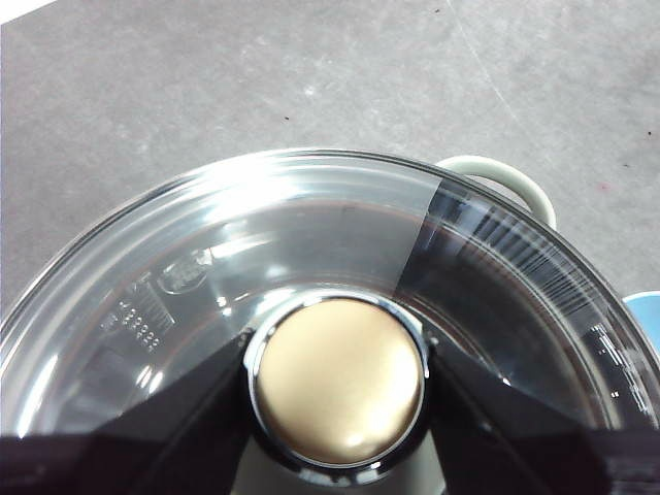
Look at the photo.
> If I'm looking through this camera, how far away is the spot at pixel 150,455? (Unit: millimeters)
about 69mm
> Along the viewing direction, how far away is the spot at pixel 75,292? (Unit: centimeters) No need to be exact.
about 18cm
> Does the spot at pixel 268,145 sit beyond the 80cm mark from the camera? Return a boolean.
false
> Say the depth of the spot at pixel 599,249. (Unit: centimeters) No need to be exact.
about 36cm
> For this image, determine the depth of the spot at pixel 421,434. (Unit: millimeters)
about 97mm
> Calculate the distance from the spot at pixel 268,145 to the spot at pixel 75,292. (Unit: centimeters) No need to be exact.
about 25cm
